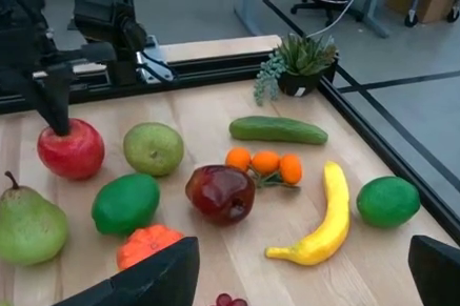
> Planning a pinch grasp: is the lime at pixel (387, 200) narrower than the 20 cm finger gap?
Yes.
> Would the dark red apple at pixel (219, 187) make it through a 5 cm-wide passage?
No.
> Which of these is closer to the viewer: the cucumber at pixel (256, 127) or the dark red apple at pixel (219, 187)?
Looks like the dark red apple.
